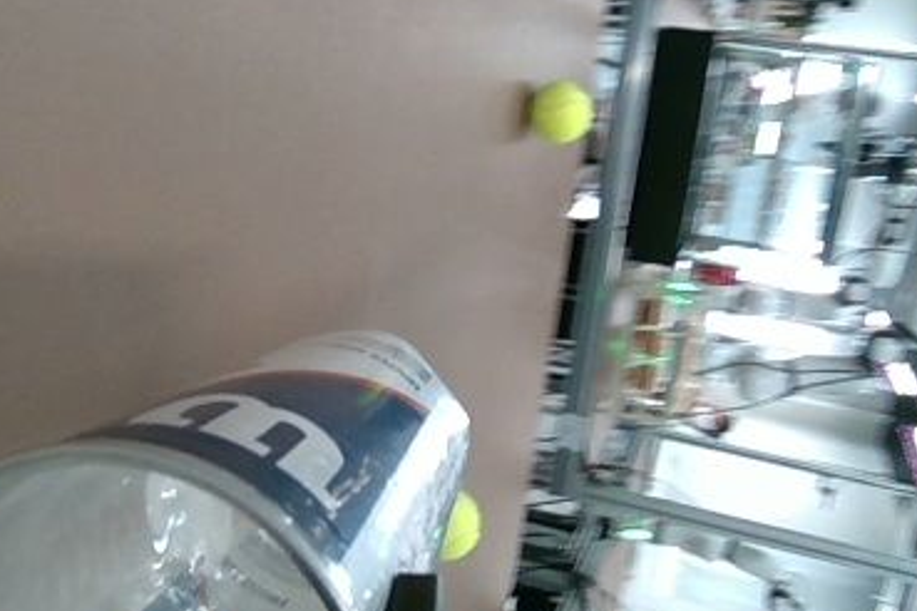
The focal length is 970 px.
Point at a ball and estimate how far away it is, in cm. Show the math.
Location: (562, 105)
Edge pixels: (530, 113), (592, 113)
Span in the image = 592 - 530 = 62 px
Physical span: about 6.7 cm
Depth = focal length * physical span / span in the image = 970 * 6.7 / 62 = 104.8 cm
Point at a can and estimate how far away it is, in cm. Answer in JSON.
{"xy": [180, 545], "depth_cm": 21.3}
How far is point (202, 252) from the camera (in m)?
0.474
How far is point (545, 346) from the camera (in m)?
1.437
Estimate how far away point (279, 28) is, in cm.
50.2
